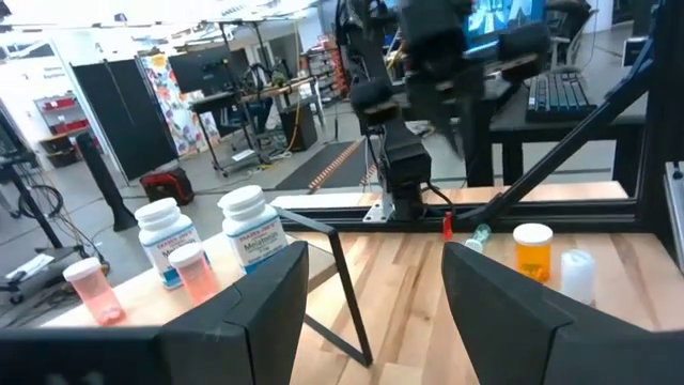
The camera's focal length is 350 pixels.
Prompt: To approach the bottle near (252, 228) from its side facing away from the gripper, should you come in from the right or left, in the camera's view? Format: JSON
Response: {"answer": "left"}

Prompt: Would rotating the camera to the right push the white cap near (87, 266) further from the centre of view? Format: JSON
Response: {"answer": "yes"}

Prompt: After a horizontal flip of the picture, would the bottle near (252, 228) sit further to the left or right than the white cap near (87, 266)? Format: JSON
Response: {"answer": "left"}

